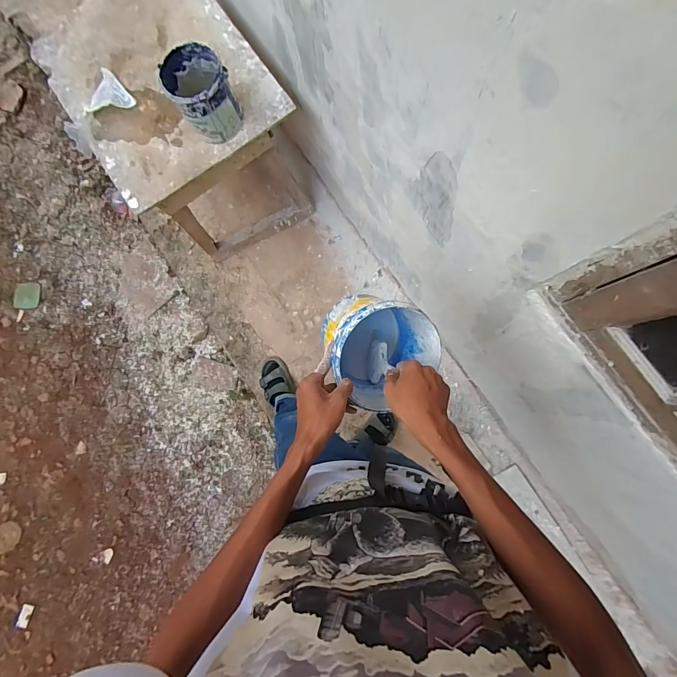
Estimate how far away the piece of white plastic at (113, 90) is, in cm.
106.6
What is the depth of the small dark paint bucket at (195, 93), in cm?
96.4
